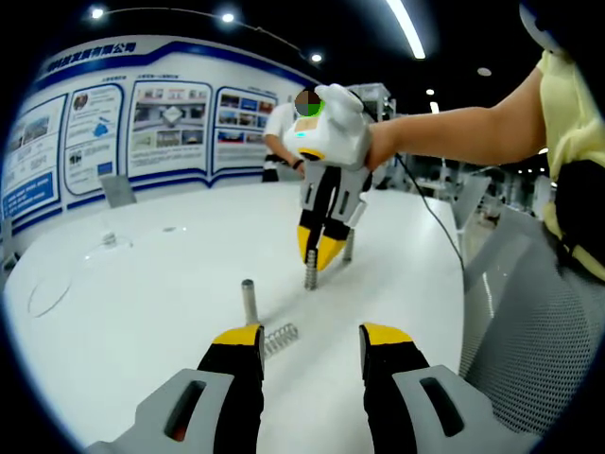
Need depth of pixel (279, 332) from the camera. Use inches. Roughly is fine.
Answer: 7 in
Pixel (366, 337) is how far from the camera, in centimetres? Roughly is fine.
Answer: 9 cm
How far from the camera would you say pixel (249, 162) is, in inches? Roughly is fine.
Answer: 94 in
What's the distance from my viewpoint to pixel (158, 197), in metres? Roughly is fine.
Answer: 1.63 m
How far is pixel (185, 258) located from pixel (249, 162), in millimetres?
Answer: 2354 mm
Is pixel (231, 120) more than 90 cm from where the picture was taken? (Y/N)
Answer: Y
